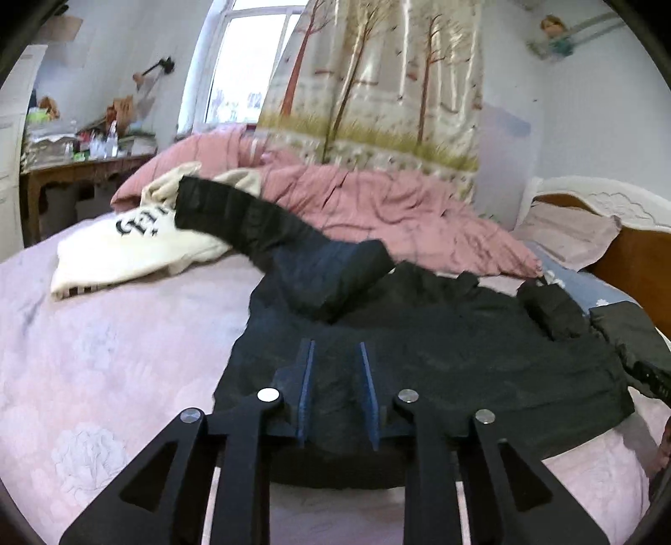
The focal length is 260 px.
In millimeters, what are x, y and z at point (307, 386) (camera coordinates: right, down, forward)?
(-9, 38, 84)

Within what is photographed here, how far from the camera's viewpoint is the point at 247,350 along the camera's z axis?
184mm

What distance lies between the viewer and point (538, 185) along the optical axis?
1.103 metres

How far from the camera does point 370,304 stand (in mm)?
356

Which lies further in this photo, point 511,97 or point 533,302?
point 511,97

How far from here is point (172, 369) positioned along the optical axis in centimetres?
19.8

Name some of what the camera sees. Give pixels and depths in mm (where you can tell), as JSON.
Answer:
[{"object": "large black padded jacket", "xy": [440, 356], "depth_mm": 222}, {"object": "pale pink bedsheet", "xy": [105, 336]}, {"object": "crumpled pink duvet", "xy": [378, 210], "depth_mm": 733}]

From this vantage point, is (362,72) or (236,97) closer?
(362,72)

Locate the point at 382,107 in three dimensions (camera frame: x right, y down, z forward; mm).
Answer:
(236, -822, 1010)

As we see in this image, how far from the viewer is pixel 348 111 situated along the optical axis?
1.063m

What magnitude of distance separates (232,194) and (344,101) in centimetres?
97.3

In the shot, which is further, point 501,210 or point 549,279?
point 501,210

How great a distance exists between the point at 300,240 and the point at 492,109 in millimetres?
1504

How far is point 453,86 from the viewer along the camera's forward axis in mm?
973

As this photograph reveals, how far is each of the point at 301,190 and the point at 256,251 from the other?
30.4 centimetres

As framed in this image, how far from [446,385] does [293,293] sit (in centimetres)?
18.5

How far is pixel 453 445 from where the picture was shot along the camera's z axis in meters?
0.060

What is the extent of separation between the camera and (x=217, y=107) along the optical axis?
127.2 cm
